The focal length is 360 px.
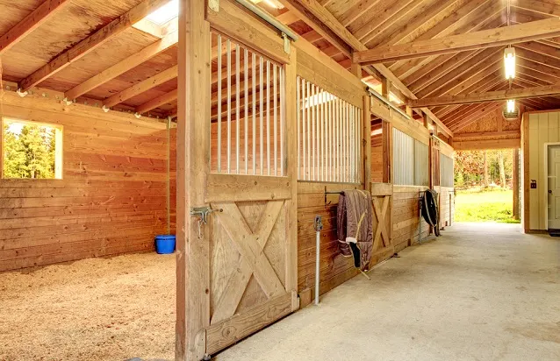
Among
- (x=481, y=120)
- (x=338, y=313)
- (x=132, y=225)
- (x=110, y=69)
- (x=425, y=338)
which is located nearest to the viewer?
(x=425, y=338)

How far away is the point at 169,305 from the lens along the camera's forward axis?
9.73 ft

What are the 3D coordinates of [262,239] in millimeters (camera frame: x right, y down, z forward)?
(-116, 402, 2471)

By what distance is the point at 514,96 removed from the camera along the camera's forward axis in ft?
19.8

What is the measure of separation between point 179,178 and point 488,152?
19.1 meters

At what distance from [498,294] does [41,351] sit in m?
3.49

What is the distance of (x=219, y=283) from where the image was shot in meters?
2.13

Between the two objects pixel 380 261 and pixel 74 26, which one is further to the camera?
pixel 380 261

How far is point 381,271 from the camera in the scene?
4.21 meters

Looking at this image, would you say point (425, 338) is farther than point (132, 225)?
No

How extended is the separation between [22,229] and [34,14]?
100 inches

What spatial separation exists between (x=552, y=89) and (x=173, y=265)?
633 cm

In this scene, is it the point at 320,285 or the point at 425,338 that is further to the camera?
the point at 320,285

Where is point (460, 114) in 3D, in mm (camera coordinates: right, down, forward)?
(4584, -1684, 9258)

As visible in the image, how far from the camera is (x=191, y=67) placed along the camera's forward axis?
6.39 feet

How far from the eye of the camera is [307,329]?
96.0 inches

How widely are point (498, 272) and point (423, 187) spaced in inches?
121

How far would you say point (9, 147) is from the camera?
21.0ft

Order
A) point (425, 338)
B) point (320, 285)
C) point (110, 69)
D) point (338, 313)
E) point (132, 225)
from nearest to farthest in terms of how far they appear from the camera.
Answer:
point (425, 338) < point (338, 313) < point (320, 285) < point (110, 69) < point (132, 225)

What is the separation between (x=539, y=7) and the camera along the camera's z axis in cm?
449

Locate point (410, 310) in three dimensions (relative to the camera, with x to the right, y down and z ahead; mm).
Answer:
(1000, 1000, 2795)

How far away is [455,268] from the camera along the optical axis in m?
4.31

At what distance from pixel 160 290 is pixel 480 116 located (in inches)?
386
